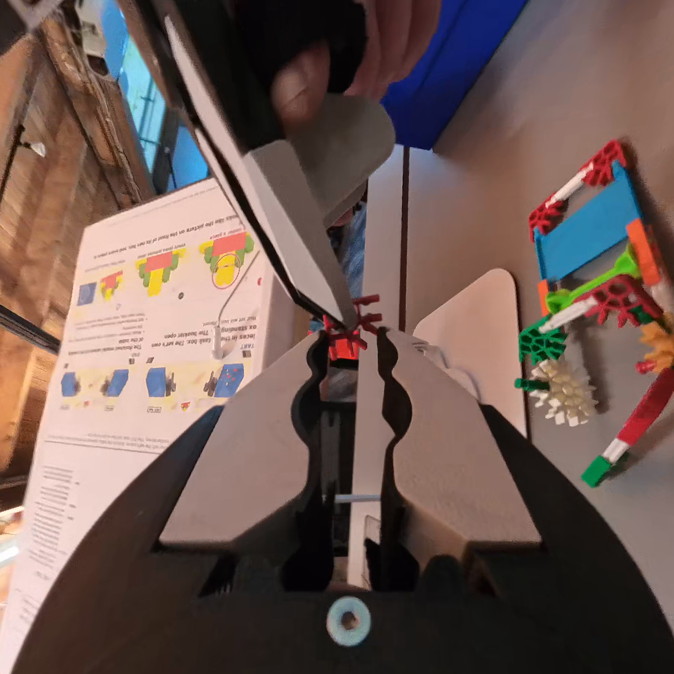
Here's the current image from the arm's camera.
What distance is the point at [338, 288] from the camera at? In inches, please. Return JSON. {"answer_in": 5.2}
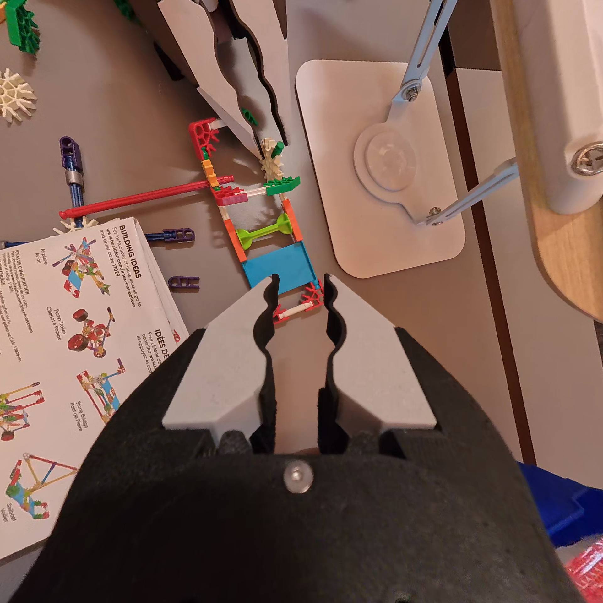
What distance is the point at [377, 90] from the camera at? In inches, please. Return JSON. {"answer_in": 10.8}
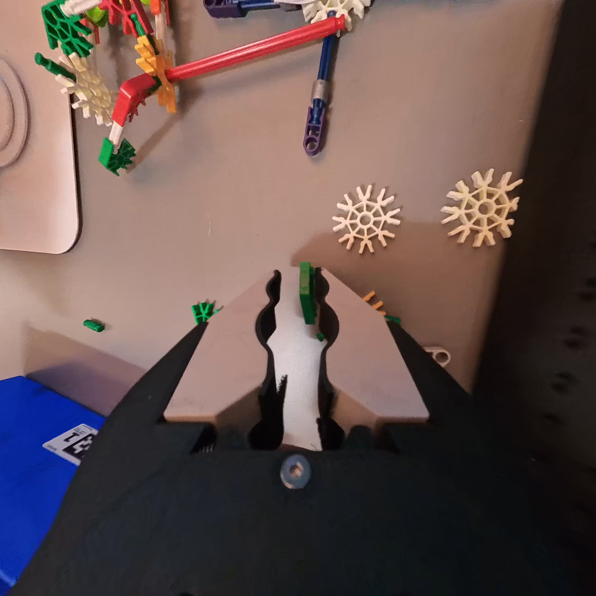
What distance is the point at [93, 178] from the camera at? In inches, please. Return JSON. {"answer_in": 7.9}
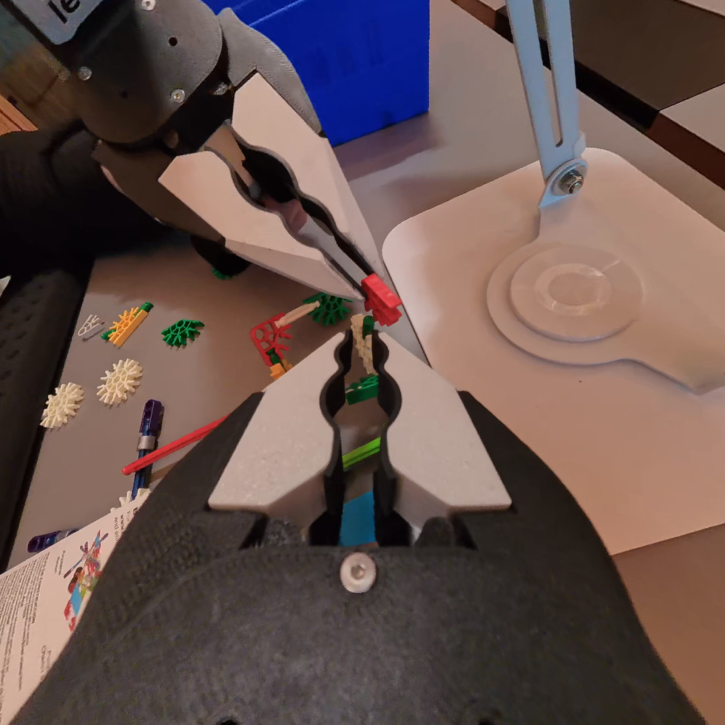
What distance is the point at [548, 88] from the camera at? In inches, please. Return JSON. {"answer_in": 10.1}
